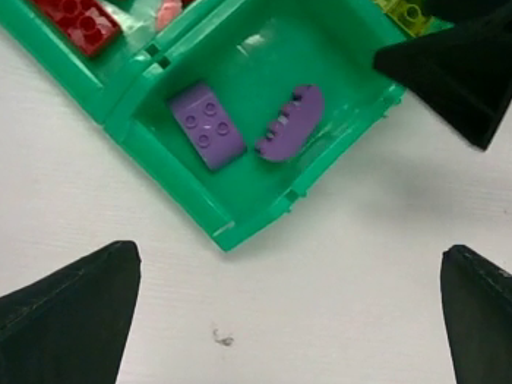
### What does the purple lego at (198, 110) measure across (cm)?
That'd be about 3.2 centimetres.

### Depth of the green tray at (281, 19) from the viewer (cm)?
Roughly 43.1 centimetres from the viewpoint.

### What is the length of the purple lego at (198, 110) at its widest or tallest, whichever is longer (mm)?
I make the purple lego at (198, 110) about 57 millimetres.

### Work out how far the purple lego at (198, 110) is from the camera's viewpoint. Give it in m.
It's about 0.399 metres away.

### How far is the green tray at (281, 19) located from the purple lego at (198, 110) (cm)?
~9.7 centimetres

